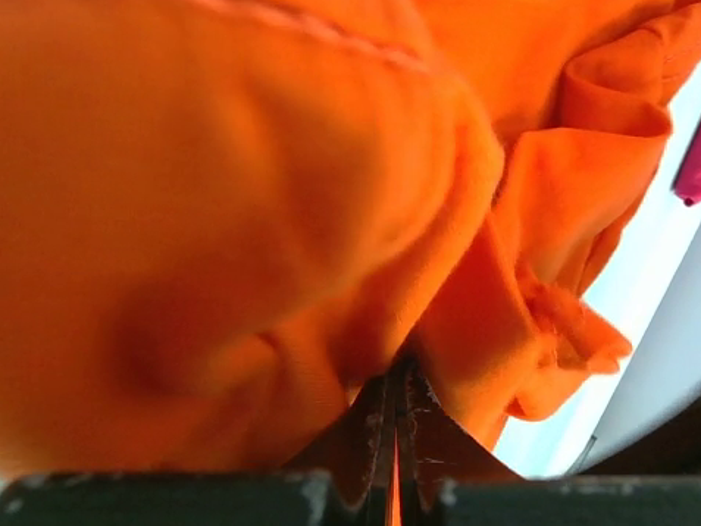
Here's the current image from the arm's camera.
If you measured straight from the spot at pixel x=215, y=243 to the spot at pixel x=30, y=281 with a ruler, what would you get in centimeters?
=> ~2.4 cm.
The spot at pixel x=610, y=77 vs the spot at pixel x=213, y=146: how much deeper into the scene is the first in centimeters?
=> ~8.5 cm.
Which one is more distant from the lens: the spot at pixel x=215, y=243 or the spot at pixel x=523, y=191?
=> The spot at pixel x=523, y=191.
